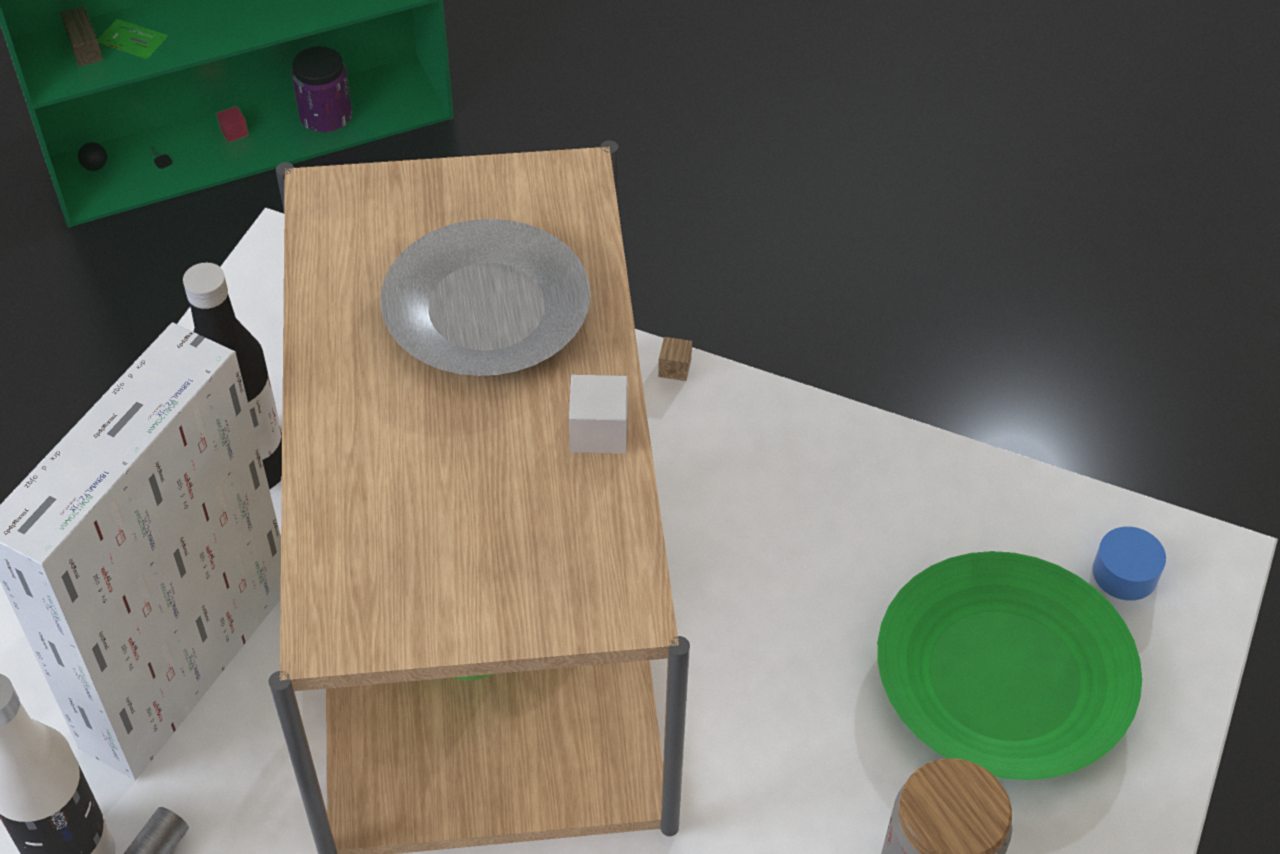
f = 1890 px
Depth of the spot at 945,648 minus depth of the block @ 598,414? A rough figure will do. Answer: Roughly 0.2 metres
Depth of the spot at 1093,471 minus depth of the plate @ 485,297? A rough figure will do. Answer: Roughly 1.2 metres
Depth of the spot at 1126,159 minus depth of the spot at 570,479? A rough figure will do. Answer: Roughly 1.6 metres
